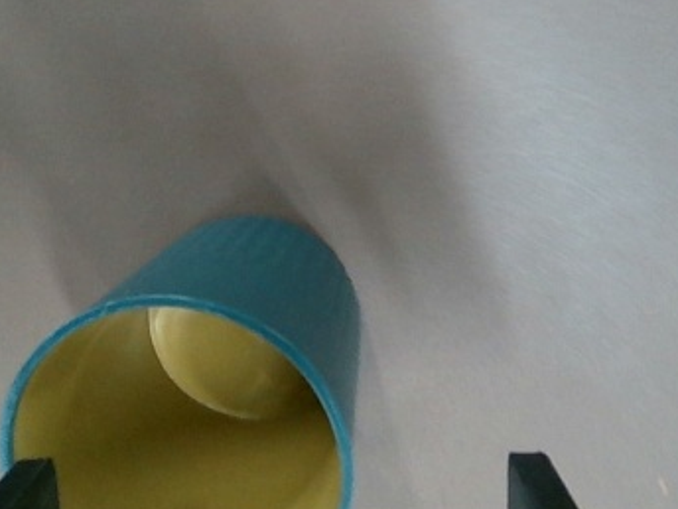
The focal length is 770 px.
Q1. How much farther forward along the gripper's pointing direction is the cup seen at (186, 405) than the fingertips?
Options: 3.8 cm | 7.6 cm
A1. 7.6 cm

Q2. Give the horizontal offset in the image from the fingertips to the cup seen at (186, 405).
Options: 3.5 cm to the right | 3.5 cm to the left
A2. 3.5 cm to the left

